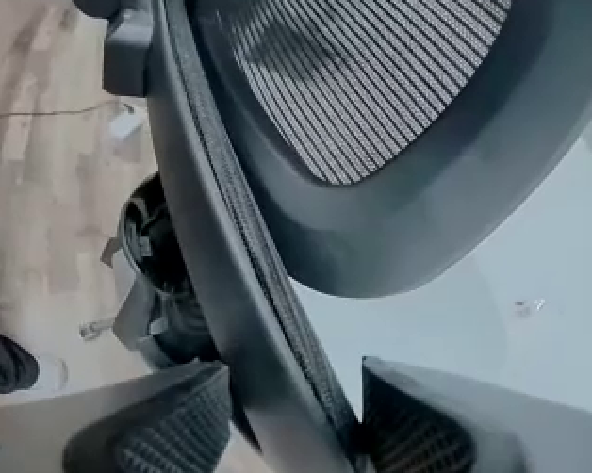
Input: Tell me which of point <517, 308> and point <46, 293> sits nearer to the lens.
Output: Point <46, 293>
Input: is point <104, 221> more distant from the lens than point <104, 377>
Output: Yes
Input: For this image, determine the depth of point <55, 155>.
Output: ~0.861 m
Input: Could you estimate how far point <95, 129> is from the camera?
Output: ~1.007 m
